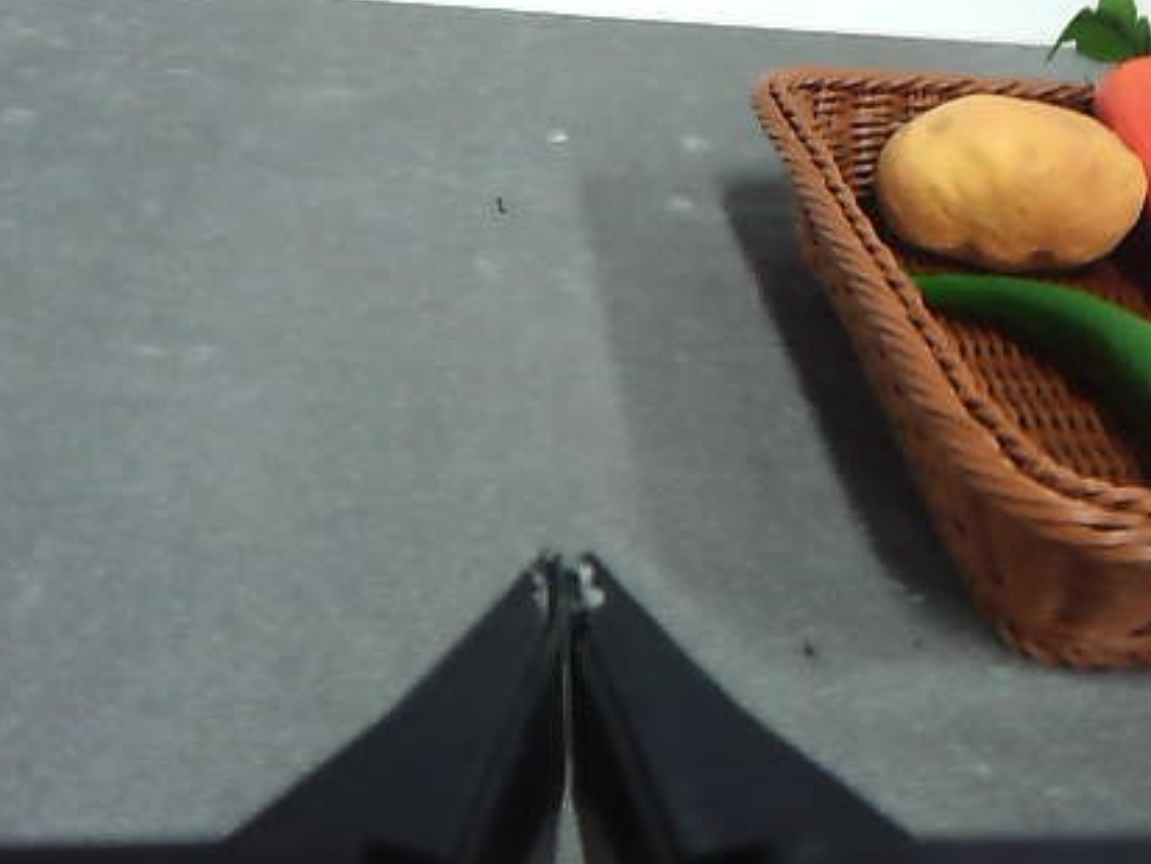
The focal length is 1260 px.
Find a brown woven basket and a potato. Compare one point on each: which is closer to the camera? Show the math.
Brown woven basket: pixel (1093, 564), depth ≈ 26.8 cm
Potato: pixel (1007, 185), depth ≈ 44.0 cm
Depths: 26.8 < 44.0
Answer: brown woven basket
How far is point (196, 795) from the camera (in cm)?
25.5
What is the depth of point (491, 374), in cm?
39.8
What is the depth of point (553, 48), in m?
0.686
